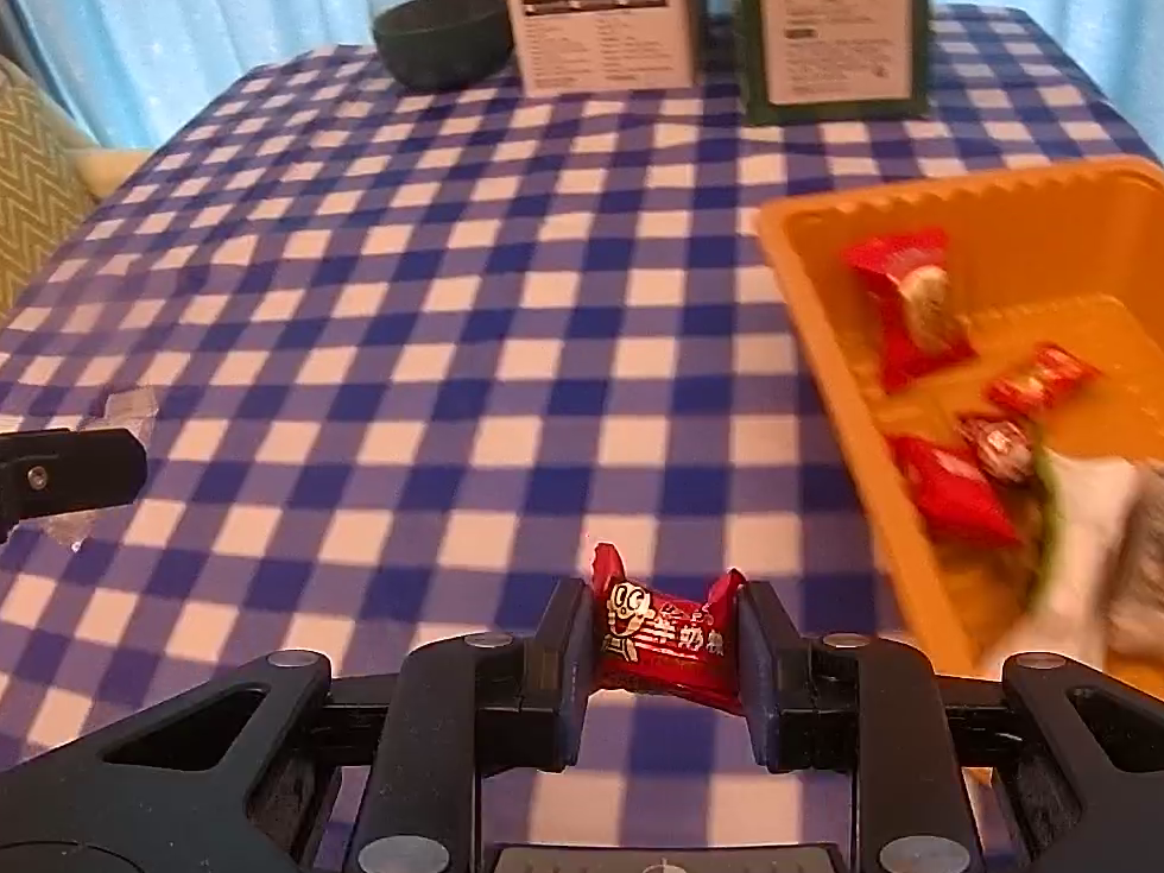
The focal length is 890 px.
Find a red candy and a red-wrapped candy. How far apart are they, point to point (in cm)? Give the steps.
Red candy: pixel (905, 272), depth ~ 37.1 cm
Red-wrapped candy: pixel (1051, 374), depth ~ 35.5 cm
Difference across the image ~ 7.6 cm
Depth difference = 37.1 - 35.5 = 1.6 cm
Straight-line distance = sqrt(difference across the image**2 + depth difference**2) = sqrt(7.6**2 + 1.6**2) = 7.8 cm
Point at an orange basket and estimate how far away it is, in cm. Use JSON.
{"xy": [1104, 257], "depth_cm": 40.7}
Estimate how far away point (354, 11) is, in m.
1.038
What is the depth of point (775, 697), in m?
0.094
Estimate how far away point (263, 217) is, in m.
0.565
